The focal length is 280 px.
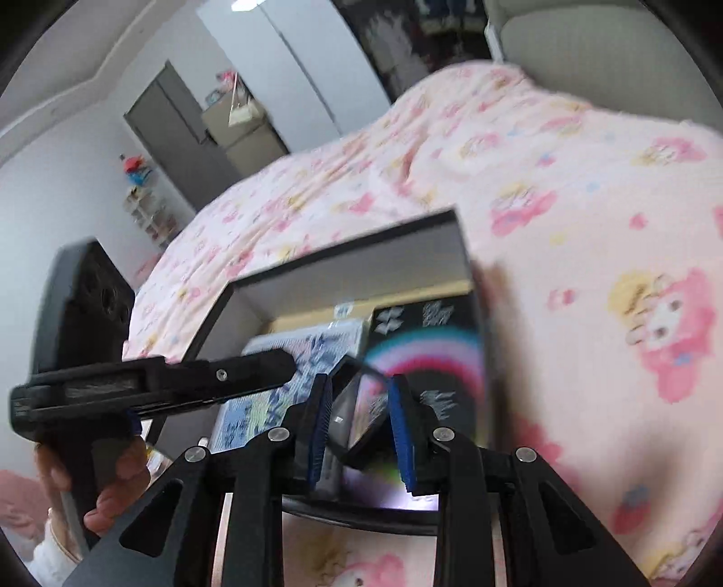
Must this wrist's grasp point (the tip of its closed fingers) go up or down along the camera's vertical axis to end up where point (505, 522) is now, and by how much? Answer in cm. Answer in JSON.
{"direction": "down", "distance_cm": 2.2}

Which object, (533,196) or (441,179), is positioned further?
(441,179)

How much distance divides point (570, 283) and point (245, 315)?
1.209ft

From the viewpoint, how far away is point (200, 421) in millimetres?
256

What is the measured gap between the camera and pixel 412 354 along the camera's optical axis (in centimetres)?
21.8

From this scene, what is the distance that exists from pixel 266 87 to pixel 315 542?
2.057 meters

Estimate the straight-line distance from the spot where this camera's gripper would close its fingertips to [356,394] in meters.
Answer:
0.094

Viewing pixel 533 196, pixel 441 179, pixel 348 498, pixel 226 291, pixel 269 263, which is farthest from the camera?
pixel 269 263

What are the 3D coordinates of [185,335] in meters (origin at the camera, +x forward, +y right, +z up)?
(0.509, -0.363, -0.056)

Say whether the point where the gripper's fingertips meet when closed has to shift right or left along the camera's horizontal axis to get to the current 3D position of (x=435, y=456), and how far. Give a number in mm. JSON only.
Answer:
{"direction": "right", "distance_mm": 22}

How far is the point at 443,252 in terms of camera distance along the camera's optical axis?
0.251 metres

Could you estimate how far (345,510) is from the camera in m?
0.151

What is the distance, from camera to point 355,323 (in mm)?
276

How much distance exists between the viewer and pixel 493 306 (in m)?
0.224

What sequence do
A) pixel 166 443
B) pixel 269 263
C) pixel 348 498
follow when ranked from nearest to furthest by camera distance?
pixel 348 498 → pixel 166 443 → pixel 269 263

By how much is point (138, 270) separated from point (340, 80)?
85.57 inches

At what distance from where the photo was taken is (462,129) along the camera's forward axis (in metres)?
0.453

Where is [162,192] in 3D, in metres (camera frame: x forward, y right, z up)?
(2.143, -1.989, 1.190)

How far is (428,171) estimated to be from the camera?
1.465ft

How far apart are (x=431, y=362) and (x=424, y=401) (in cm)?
3.2

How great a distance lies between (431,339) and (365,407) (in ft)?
0.246

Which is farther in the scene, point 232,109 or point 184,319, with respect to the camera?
point 232,109

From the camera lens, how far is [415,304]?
0.827 ft

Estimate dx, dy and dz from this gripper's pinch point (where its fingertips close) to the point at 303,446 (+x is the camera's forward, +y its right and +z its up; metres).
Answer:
(-0.057, -0.017, -0.003)

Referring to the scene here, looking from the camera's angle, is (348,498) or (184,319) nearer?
(348,498)

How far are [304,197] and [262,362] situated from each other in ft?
2.122

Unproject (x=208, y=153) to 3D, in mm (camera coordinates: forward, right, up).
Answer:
(2055, -1401, 1468)
